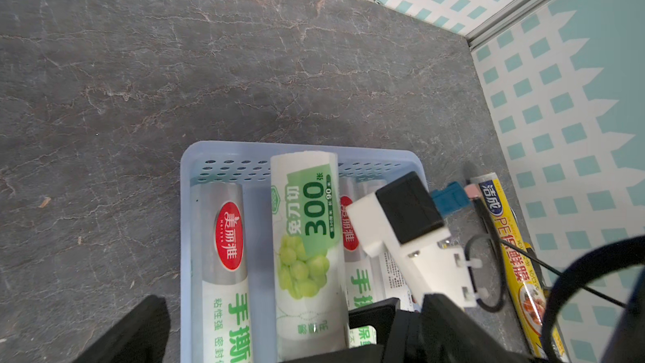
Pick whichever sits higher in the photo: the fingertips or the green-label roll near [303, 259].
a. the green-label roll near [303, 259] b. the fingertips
a.

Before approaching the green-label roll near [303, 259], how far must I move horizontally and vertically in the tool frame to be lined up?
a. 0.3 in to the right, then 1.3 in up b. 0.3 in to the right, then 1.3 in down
b.

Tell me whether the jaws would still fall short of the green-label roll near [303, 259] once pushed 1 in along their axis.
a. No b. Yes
b.

